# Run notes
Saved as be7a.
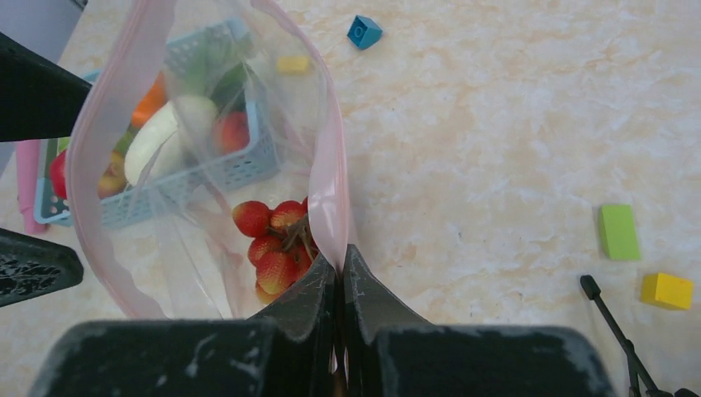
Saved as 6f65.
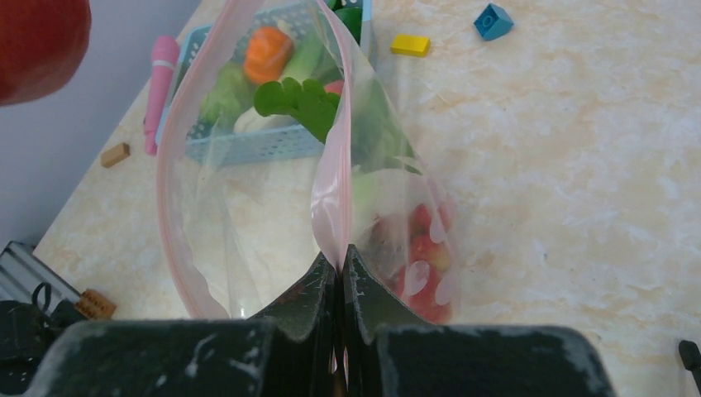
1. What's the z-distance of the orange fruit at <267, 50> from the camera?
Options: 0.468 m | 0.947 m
0.468 m
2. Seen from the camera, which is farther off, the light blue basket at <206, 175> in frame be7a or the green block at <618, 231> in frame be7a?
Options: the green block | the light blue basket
the light blue basket
